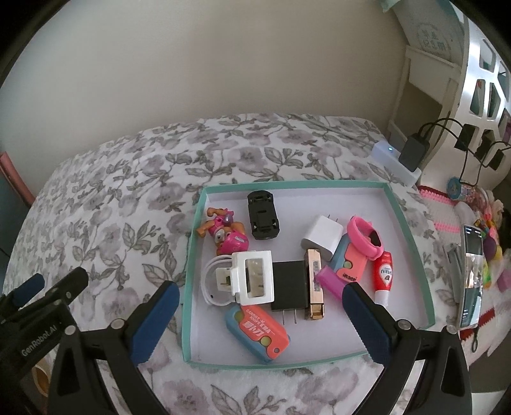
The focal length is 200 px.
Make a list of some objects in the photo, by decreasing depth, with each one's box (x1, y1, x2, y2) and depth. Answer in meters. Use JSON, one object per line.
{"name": "white power strip", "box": [371, 140, 422, 187], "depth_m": 0.328}
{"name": "black power adapter", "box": [398, 133, 430, 172], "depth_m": 0.253}
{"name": "black toy car", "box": [248, 190, 279, 240], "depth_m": 0.242}
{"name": "white charger", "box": [301, 215, 344, 261], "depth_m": 0.227}
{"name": "pink toy figure", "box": [196, 207, 249, 255], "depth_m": 0.216}
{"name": "pink wristwatch", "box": [347, 216, 384, 261], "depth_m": 0.212}
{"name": "red glue bottle", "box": [373, 251, 393, 307], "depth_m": 0.201}
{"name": "black power adapter", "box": [271, 260, 309, 324], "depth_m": 0.192}
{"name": "white tray", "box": [182, 181, 435, 369], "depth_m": 0.190}

